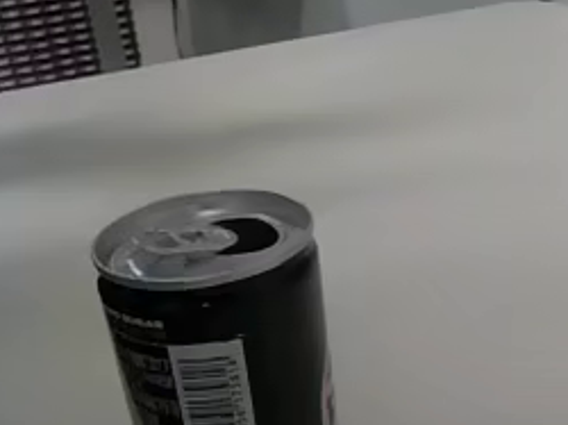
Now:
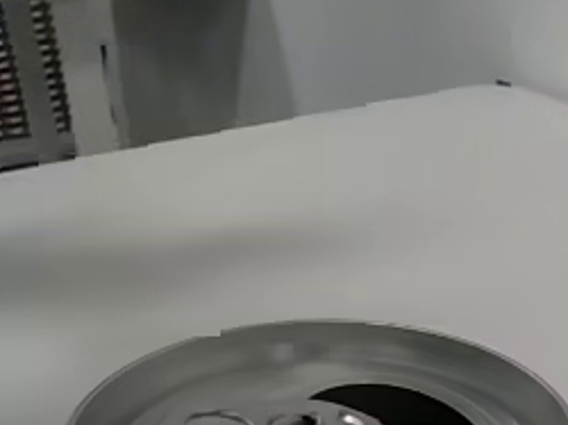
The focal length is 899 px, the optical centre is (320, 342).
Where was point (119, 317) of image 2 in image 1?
[166, 181]
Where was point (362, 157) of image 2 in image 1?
[399, 61]
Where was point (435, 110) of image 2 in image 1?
[474, 22]
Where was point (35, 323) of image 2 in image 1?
[94, 187]
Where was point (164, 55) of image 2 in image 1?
out of view
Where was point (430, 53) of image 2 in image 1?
out of view
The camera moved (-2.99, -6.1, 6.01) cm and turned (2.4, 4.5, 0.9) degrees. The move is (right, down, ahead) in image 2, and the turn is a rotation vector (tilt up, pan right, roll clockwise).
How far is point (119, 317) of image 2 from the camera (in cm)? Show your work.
Same point in image 1: (166, 181)
Lens distortion: small
Corrected for the turn = (166, 181) rotated by (-2.4, -4.5, -0.9) degrees = (91, 220)
Parallax in y = 220 - 317 = -97 px
Pixels from centre = 220 - 342 = -122 px
Depth = (focal length × move down - pixels from centre × move ahead) / parallax = (899 × (-6.1) - (-122) × 6.01) / (-97) = (-5483.9 - (-733.22)) / (-97) = -4750.68 / (-97) = 49.0 cm
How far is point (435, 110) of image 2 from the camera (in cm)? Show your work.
Same point in image 1: (474, 22)
Lens distortion: small
Corrected for the turn = (474, 22) rotated by (-2.4, -4.5, -0.9) degrees = (396, 65)
Parallax in y = 65 - 110 = -45 px
Pixels from centre = 65 - 342 = -277 px
Depth = (focal length × move down - pixels from centre × move ahead) / parallax = (899 × (-6.1) - (-277) × 6.01) / (-45) = (-5483.9 - (-1664.77)) / (-45) = -3819.13 / (-45) = 84.9 cm
